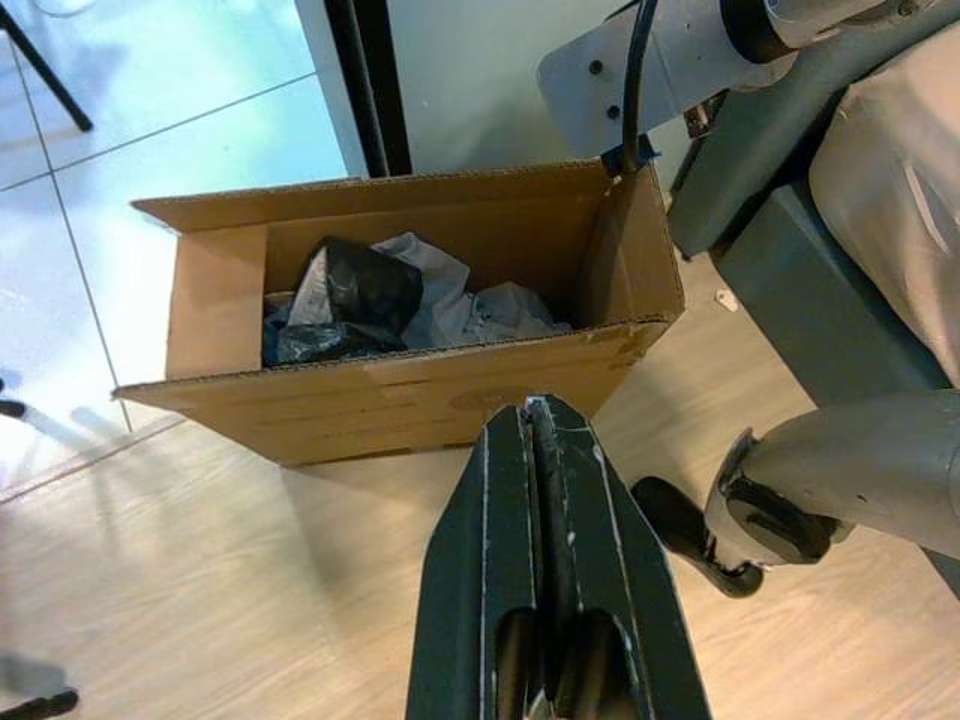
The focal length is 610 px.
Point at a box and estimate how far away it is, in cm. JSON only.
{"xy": [588, 281], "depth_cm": 66.4}
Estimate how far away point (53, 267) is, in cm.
87.6
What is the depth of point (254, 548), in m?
0.752
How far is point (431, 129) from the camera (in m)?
0.553
